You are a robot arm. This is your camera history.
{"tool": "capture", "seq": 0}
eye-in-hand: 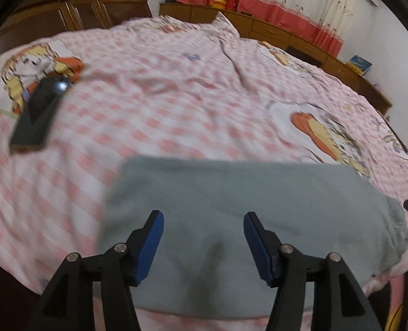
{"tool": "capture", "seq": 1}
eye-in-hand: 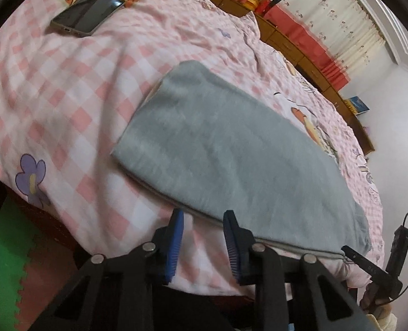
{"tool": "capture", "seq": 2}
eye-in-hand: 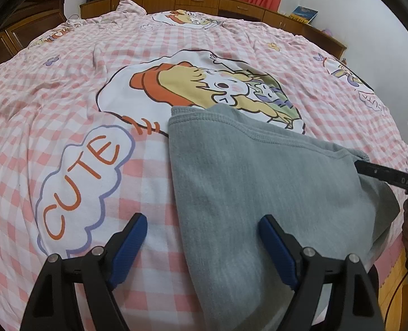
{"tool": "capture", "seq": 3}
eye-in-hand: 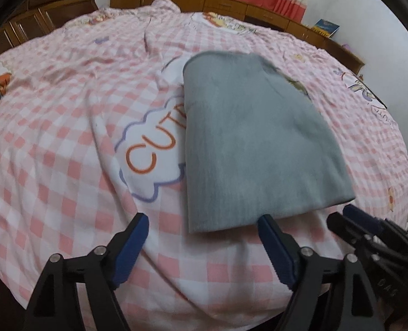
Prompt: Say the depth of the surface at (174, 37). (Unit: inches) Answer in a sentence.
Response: In this image, the depth of the surface at (174, 37) is roughly 14.2 inches.

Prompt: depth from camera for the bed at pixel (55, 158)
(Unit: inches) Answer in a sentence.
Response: In camera coordinates, the bed at pixel (55, 158) has a depth of 4.9 inches.

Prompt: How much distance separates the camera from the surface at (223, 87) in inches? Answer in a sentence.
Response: In this image, the depth of the surface at (223, 87) is roughly 6.1 inches.

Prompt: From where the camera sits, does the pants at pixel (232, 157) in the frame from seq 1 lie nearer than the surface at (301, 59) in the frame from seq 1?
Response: yes

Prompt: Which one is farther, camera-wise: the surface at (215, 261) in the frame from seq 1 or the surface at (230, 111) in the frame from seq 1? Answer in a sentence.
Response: Of the pair the surface at (215, 261) in the frame from seq 1 and the surface at (230, 111) in the frame from seq 1, the one farther out is the surface at (230, 111) in the frame from seq 1.

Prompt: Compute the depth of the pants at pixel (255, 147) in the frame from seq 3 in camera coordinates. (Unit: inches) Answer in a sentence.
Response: The camera is separated from the pants at pixel (255, 147) in the frame from seq 3 by 5.3 inches.

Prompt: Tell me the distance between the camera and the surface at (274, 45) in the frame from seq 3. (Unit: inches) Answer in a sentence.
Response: The distance between the camera and the surface at (274, 45) in the frame from seq 3 comes out to 19.0 inches.

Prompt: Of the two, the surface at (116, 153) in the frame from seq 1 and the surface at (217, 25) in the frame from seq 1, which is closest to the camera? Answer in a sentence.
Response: The surface at (116, 153) in the frame from seq 1 and the surface at (217, 25) in the frame from seq 1 differ in depth, and the closer of them is the surface at (116, 153) in the frame from seq 1.

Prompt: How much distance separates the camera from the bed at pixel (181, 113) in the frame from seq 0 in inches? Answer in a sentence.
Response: The z-distance from the camera to the bed at pixel (181, 113) in the frame from seq 0 is 9.8 inches.

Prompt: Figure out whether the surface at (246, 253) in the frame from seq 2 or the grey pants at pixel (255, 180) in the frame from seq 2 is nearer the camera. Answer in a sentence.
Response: Weighing the grey pants at pixel (255, 180) in the frame from seq 2 against the surface at (246, 253) in the frame from seq 2 for camera distance, the nearer is the surface at (246, 253) in the frame from seq 2.

